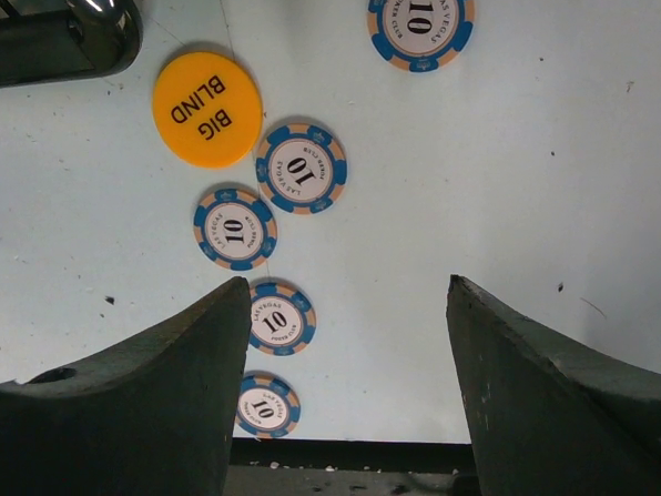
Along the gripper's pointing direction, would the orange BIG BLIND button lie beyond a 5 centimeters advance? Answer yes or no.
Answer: yes
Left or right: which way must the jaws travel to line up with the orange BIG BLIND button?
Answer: left
